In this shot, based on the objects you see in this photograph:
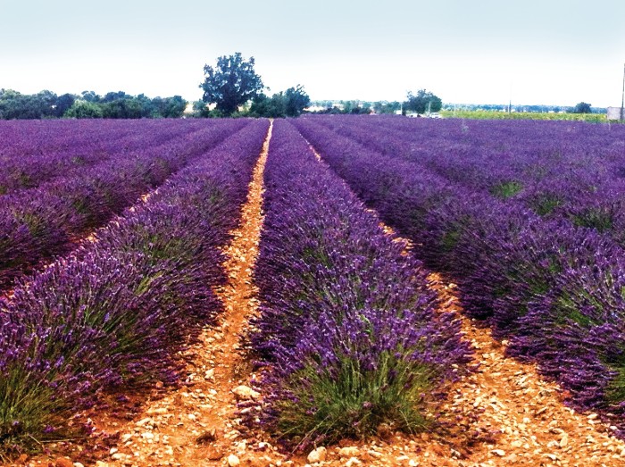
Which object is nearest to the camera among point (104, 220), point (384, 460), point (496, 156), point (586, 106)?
point (384, 460)

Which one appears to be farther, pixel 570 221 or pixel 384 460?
pixel 570 221

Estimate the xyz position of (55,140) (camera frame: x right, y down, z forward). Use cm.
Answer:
(-651, -236, 1549)

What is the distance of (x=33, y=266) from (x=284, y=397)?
3544 mm

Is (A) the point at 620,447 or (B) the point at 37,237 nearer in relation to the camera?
(A) the point at 620,447

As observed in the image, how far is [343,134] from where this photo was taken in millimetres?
21547

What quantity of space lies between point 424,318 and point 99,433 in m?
1.72

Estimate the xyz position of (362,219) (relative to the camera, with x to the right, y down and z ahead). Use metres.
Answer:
(0.43, -0.12, 5.33)

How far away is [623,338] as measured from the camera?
2.84 m

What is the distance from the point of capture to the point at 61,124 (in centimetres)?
2611

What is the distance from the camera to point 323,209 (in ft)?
17.7

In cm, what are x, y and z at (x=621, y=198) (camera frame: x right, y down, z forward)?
(288, -32, 568)

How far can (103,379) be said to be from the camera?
2748 mm

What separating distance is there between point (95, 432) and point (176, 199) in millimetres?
3913

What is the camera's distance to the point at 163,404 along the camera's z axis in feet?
9.87

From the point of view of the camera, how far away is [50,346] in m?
2.71

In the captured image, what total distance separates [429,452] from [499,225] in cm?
285

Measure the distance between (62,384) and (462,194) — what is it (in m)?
5.27

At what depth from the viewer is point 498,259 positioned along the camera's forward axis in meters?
4.36

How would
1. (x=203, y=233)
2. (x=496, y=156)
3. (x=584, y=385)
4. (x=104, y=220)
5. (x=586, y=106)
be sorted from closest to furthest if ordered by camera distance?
(x=584, y=385) < (x=203, y=233) < (x=104, y=220) < (x=496, y=156) < (x=586, y=106)

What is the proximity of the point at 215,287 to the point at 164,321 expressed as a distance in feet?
4.57

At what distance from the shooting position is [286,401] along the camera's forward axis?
104 inches
